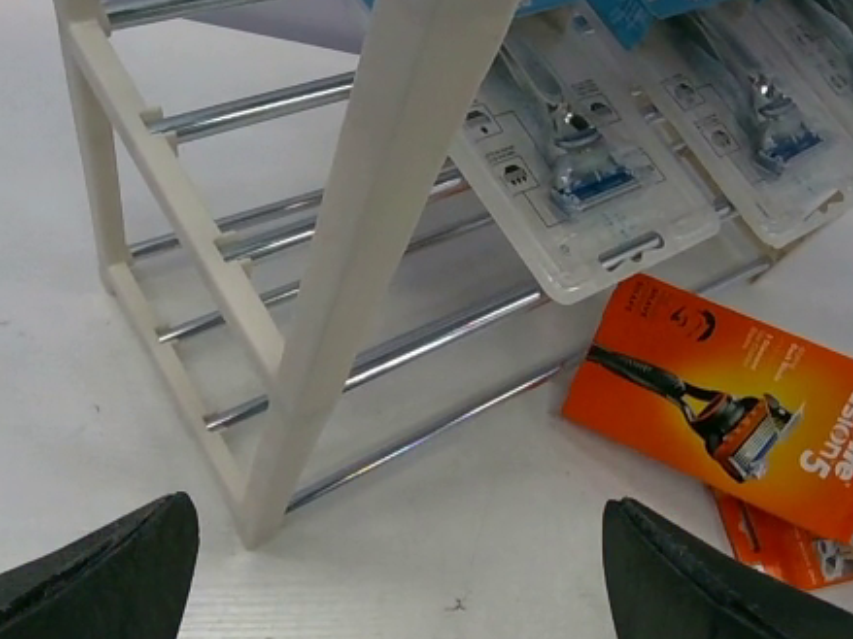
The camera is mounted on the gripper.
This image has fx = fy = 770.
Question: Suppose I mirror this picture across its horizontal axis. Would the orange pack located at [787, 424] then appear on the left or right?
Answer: right

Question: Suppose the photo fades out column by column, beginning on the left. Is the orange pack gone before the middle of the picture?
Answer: no

